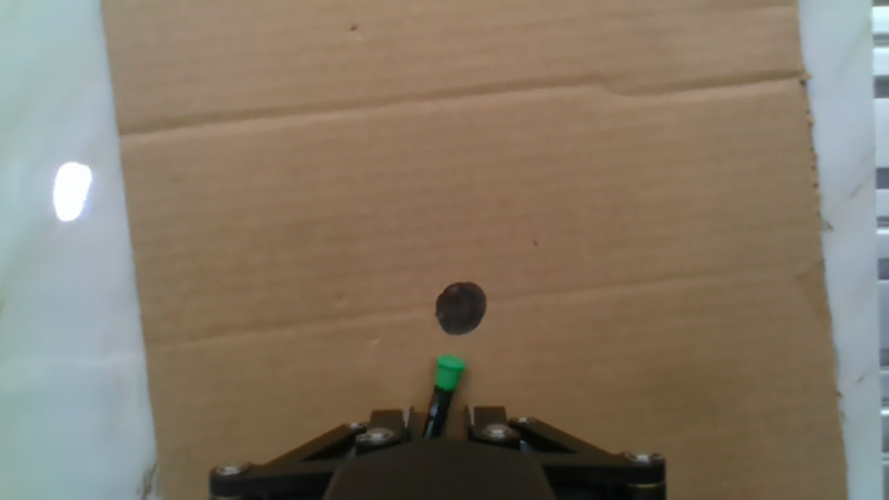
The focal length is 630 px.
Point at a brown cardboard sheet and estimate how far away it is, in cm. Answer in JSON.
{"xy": [391, 147], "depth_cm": 26.3}
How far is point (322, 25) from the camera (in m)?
0.261
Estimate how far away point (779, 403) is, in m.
0.268
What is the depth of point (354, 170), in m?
0.263
